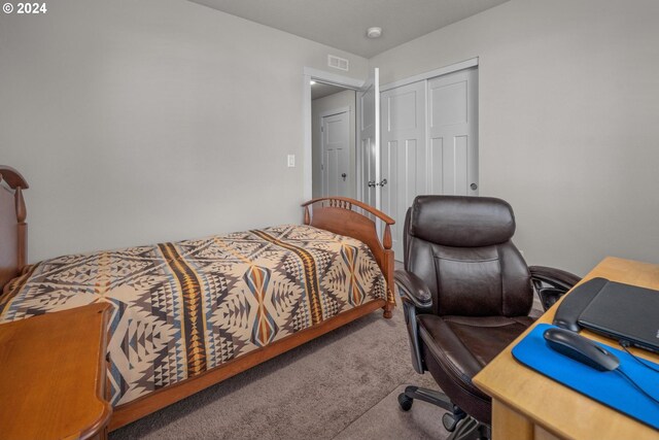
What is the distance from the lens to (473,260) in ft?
5.24

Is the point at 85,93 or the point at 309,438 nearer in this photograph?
the point at 309,438

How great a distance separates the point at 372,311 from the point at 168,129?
2.20 metres

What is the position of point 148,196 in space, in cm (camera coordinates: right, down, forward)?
(-145, -19, 259)

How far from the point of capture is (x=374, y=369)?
189cm

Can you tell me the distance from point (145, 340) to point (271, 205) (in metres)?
1.99

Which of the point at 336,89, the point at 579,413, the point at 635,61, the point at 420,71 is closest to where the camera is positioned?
the point at 579,413

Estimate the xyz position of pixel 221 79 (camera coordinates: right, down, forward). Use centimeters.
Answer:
(-96, -125, 288)

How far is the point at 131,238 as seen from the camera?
2.54 m

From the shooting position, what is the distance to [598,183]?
2.30m

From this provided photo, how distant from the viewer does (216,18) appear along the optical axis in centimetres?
281

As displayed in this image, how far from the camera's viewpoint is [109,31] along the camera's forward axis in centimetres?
235

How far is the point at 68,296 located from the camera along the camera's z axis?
1.44m

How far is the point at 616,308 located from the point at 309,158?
292 centimetres

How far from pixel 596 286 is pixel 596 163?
1739mm

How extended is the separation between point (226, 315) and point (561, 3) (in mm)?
3175

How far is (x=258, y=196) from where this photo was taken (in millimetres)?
3186

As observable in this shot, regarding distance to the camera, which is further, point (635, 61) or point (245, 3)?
point (245, 3)

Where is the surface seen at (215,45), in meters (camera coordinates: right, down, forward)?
(-1.00, -1.53, 2.83)

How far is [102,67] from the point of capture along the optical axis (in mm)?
2344

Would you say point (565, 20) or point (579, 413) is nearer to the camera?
point (579, 413)

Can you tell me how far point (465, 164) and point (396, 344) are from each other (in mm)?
1932

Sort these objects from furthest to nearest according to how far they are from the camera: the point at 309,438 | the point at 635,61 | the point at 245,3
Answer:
the point at 245,3 → the point at 635,61 → the point at 309,438
